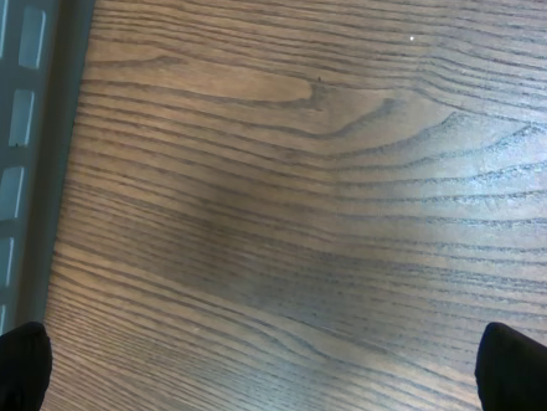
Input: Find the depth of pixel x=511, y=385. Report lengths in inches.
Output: The camera is 3.1 inches from pixel x=511, y=385.
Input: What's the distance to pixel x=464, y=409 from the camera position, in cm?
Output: About 19.8 centimetres from the camera.
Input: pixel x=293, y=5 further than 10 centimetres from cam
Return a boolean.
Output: True
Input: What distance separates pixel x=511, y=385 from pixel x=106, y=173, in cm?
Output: It comes to 21.6 centimetres.
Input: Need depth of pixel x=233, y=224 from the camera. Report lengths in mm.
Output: I'd estimate 216 millimetres.
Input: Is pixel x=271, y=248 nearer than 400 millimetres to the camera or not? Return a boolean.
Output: True
